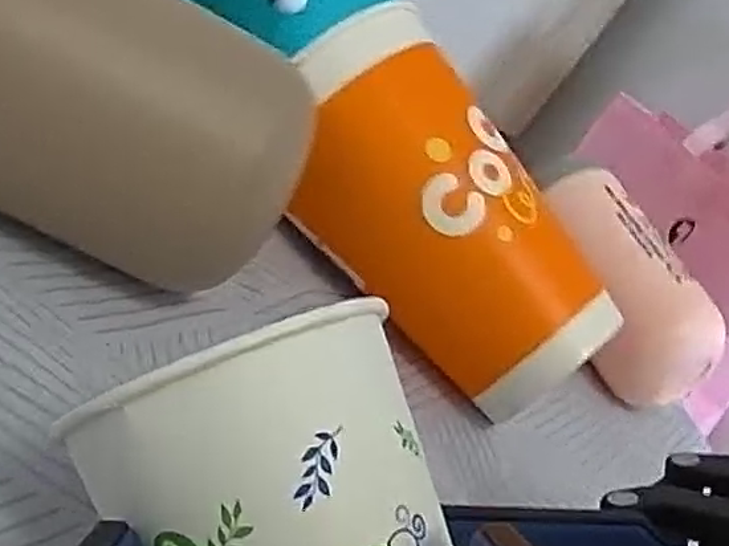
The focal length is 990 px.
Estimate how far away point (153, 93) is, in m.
0.240
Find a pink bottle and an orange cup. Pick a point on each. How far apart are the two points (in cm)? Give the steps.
Pink bottle: at (671, 341), depth ≈ 39.5 cm
Orange cup: at (414, 191), depth ≈ 31.4 cm
Difference across the image ≈ 12.9 cm
Depth difference = 39.5 - 31.4 = 8.1 cm
Total distance = √(difference across the image² + depth difference²) = √(12.9² + 8.1²) = 15.2 cm
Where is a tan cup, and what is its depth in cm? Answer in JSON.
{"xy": [74, 96], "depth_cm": 23.3}
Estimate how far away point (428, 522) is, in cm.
16.7
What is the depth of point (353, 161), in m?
0.318
